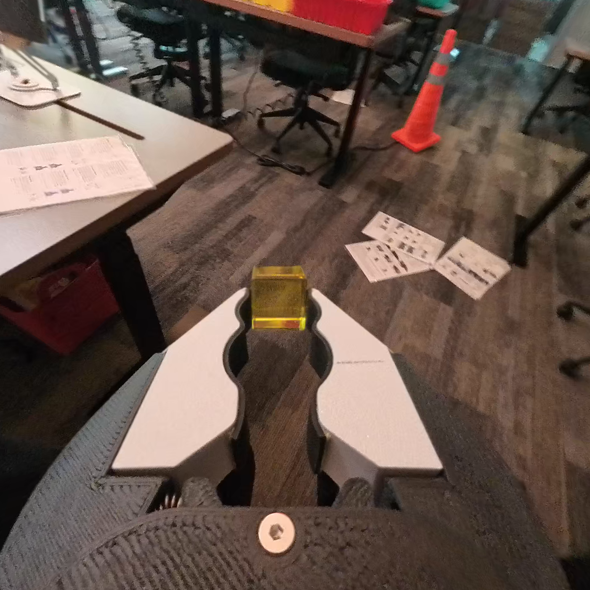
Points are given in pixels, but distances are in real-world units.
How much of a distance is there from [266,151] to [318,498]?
2198mm

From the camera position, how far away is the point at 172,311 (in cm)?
127.2

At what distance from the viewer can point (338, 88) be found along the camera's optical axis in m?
2.224

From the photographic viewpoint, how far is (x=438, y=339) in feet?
4.641

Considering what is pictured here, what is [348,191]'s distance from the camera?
84.08 inches

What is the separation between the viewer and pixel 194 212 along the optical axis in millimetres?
1732

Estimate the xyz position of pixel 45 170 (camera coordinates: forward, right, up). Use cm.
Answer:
(60.7, -49.5, 24.3)

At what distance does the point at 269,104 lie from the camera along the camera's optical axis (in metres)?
2.885

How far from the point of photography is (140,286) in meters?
0.819

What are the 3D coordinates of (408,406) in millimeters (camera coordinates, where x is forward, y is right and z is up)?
(76, 28, -28)

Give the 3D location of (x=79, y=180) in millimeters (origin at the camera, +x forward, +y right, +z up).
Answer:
(605, -425, 222)

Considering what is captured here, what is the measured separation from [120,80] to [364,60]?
87.61 inches

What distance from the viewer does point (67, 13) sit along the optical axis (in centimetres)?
245.0

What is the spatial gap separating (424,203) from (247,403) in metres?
1.827

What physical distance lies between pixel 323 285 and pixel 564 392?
3.682ft

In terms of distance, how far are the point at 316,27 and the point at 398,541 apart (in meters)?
1.951

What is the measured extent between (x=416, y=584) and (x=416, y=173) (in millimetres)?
2728

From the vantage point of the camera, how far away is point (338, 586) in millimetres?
41
